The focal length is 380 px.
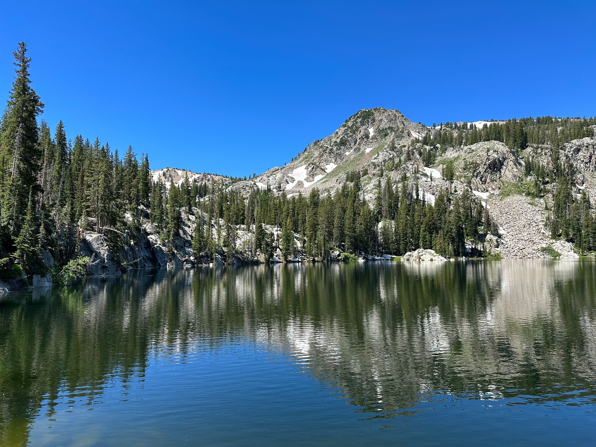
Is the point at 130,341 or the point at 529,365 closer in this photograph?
the point at 529,365

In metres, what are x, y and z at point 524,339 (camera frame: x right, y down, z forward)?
(18.84, 9.69, 31.56)

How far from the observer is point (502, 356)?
2716 centimetres

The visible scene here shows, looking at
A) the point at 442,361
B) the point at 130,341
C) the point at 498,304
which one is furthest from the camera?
the point at 498,304

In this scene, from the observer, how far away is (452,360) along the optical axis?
26547 millimetres

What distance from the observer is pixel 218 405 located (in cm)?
1902

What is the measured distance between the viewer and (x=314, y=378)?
2325 cm

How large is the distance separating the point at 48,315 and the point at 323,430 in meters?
38.3

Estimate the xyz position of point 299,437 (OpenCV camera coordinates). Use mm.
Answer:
(64, 8878, 15695)

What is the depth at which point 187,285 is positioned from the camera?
77312 mm

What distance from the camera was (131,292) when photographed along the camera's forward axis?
6388 cm

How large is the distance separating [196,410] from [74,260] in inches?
2897

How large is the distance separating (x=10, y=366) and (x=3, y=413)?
8.52 meters

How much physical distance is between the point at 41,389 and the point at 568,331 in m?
40.4

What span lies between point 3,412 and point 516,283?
256 ft

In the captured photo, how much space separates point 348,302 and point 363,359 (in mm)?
26077

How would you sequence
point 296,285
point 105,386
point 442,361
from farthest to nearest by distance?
point 296,285 > point 442,361 > point 105,386

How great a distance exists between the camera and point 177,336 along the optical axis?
33.7 metres

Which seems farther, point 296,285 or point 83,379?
point 296,285

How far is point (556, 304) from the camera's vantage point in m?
47.8

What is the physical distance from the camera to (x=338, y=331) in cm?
3544

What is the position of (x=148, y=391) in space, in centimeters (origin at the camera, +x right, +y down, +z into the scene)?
(-823, 930, 2091)

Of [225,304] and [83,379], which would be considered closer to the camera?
[83,379]
